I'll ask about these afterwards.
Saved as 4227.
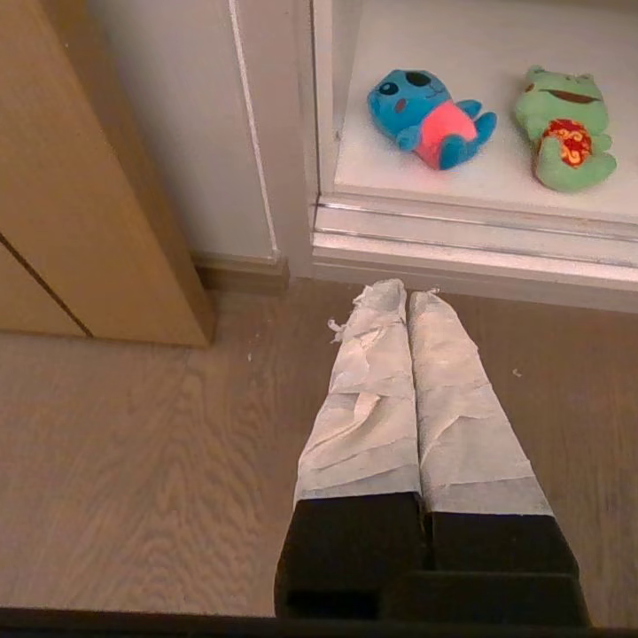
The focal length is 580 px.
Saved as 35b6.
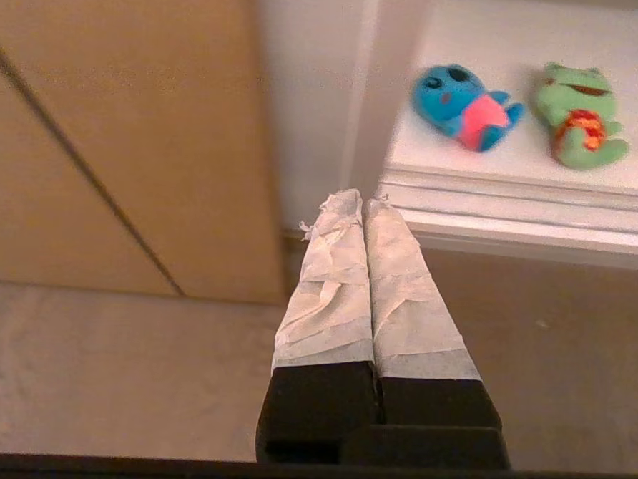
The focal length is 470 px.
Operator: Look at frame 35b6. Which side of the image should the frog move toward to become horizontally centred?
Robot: left
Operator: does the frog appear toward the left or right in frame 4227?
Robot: right
